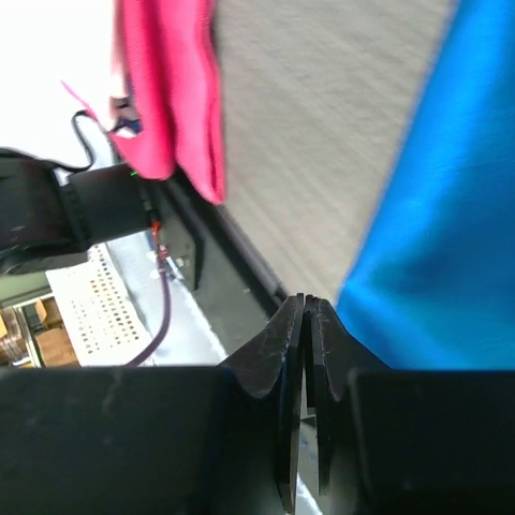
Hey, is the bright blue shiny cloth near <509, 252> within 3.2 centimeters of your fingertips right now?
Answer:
no
